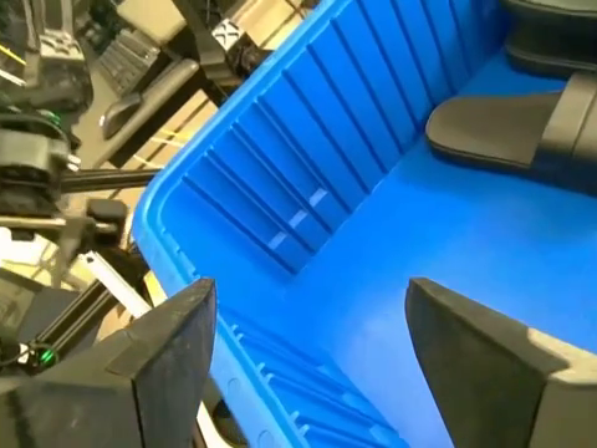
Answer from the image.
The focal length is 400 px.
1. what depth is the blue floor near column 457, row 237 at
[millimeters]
The depth is 399 millimeters.
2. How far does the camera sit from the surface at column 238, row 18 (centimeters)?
Maybe 56.7 centimeters.
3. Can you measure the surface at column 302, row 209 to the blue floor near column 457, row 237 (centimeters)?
That's roughly 15.7 centimeters.
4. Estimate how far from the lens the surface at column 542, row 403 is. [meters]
0.061 meters, roughly.
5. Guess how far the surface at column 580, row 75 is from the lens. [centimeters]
36.3 centimeters or so.
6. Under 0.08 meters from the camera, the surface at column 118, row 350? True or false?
True.
